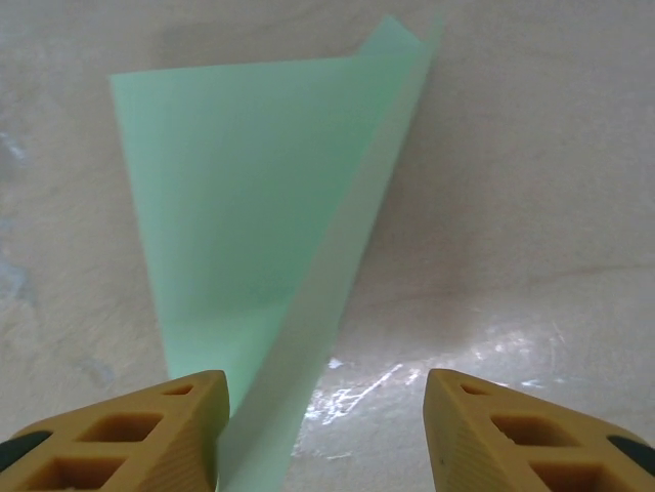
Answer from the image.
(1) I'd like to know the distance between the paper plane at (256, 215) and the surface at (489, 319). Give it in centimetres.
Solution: 7.4 cm
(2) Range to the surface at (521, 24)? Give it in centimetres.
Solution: 10.0 cm
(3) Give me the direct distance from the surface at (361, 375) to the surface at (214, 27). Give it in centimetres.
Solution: 11.0 cm
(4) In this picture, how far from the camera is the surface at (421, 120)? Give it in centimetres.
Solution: 10.8 cm
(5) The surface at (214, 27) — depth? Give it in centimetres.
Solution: 11.0 cm
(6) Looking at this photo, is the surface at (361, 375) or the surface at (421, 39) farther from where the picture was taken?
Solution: the surface at (361, 375)
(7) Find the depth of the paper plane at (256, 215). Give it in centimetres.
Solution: 11.8 cm
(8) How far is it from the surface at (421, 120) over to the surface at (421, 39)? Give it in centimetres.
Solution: 2.0 cm
